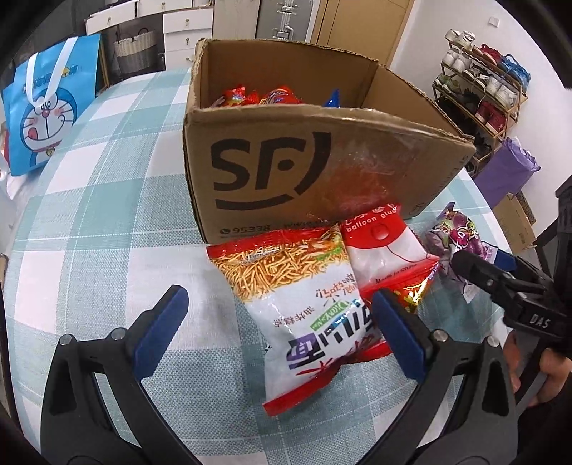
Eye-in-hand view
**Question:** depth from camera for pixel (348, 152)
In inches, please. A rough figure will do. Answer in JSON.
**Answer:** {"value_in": 5}

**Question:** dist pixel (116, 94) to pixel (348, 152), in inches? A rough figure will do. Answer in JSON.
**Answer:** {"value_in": 21}

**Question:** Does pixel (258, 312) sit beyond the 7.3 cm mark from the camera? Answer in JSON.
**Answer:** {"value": true}

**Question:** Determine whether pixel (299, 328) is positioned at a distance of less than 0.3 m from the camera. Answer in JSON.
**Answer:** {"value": true}

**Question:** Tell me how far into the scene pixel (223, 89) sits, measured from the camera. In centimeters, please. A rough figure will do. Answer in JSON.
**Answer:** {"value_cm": 23}

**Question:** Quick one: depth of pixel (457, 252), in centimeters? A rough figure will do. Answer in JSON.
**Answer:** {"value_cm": 16}

